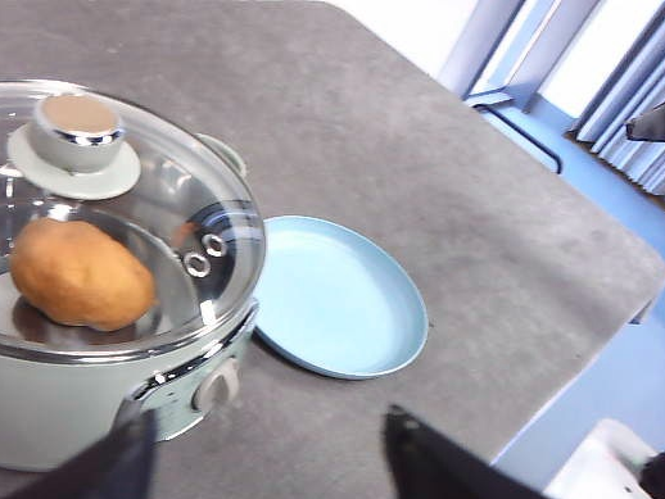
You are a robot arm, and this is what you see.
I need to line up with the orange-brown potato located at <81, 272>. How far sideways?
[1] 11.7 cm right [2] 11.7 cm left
2
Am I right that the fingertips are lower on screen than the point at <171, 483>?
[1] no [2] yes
1
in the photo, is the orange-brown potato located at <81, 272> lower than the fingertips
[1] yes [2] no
2
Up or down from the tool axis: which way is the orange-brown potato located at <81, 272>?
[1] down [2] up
1
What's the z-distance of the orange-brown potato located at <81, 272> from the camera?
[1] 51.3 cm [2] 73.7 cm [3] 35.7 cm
3
